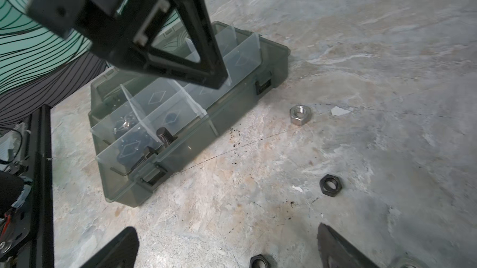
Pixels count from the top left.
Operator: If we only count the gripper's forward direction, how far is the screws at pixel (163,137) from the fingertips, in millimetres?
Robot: Around 161 mm forward.
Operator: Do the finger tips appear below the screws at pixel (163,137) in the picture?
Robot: Yes.
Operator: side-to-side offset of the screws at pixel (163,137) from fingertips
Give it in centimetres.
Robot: Looks like 8.3 cm left.
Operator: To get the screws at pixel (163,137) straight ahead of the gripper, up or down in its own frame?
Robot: Move the gripper down.
